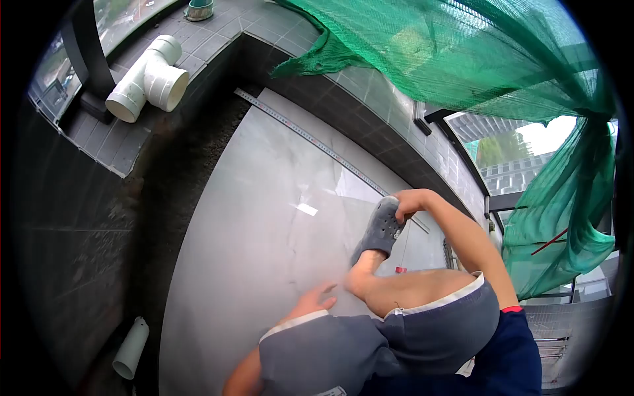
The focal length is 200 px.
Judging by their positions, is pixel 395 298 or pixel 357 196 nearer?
pixel 395 298

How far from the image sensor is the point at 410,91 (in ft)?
1.832

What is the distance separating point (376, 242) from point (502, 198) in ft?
5.254

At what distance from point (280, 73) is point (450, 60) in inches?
19.69

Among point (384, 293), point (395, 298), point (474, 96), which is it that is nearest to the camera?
point (395, 298)

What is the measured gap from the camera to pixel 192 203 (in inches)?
17.04

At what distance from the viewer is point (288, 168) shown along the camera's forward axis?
56.8 cm

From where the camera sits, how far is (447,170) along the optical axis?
2.413 feet

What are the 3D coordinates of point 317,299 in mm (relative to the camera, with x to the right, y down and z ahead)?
(-6, 225, 432)

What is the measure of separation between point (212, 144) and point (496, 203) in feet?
6.132

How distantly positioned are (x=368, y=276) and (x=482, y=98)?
0.653 metres

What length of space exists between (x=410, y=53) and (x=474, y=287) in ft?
1.973

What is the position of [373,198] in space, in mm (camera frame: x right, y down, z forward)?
(189, -13, 701)

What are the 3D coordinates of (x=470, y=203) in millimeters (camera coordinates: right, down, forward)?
(806, 8, 869)

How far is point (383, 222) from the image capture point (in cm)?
54.2

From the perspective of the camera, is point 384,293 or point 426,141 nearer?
point 384,293

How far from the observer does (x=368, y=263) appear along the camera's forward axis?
53.6 centimetres

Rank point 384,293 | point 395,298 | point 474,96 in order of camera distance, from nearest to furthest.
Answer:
point 395,298
point 384,293
point 474,96

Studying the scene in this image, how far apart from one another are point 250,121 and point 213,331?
22.51 inches

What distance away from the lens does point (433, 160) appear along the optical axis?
2.267 ft

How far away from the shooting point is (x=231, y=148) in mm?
488

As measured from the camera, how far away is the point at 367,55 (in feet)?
1.645

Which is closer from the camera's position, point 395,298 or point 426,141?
point 395,298
